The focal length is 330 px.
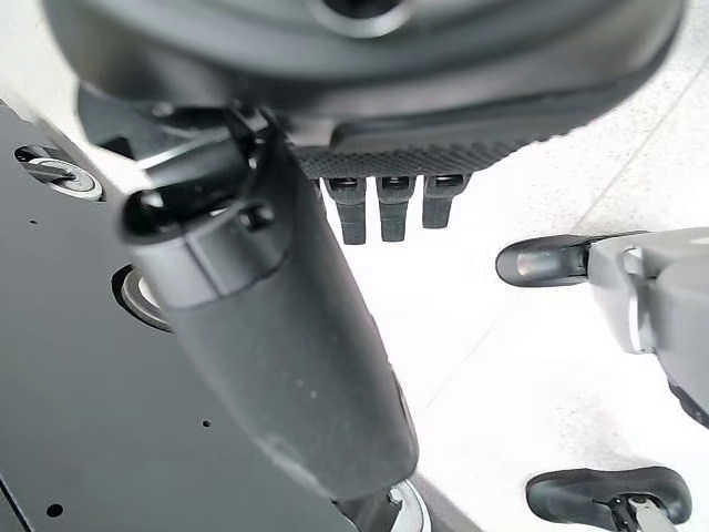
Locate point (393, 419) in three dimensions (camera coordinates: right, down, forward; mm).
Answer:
(10, 34, 79)

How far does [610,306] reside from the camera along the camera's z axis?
0.257m

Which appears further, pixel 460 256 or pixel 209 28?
pixel 460 256

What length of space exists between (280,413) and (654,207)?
50.9 centimetres

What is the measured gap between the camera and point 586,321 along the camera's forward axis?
16.81 inches

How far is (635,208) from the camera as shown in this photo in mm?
398

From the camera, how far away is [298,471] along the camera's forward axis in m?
0.071

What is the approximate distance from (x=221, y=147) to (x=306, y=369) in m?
0.040

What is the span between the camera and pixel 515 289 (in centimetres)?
45.6

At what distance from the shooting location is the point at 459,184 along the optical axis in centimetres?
12.1

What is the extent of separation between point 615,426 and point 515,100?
21.14 inches

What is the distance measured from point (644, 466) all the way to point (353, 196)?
53.6 cm

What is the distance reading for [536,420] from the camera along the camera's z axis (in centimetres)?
45.8

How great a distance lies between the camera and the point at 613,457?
424mm

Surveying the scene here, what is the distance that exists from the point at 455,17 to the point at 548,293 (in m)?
0.476

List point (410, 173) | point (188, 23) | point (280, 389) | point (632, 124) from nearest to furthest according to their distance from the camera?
point (188, 23) → point (280, 389) → point (410, 173) → point (632, 124)

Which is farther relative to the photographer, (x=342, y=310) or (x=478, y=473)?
(x=478, y=473)

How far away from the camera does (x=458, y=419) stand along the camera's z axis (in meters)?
0.496

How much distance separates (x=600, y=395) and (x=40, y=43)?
1450mm

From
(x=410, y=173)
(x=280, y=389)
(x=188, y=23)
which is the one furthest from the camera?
(x=410, y=173)

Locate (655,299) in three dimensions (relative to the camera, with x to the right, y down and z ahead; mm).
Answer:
(193, 15, 208)

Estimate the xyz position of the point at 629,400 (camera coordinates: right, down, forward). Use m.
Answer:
(0.353, 0.158, 0.415)

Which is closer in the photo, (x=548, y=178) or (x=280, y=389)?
(x=280, y=389)
